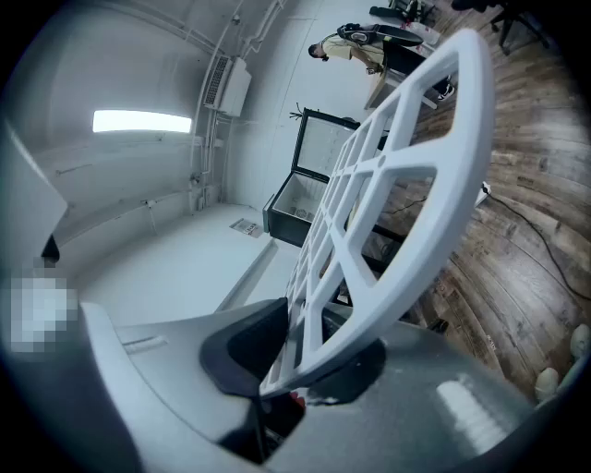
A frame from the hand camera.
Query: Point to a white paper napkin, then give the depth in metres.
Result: I can't tell, because I don't see any white paper napkin.
Query: How far from the camera would you say the point at (230, 207) is?
Result: 2.78 m
Query: What is the direct line distance between the point at (271, 149) and the point at (237, 128)?
Result: 0.82 m
Query: Where in the image do you see the small dark fridge, and how far from the camera (in metres)?
Result: (300, 199), 1.12 m
Query: What's the depth to the shelf at pixel (406, 186)?
Result: 1.36 m
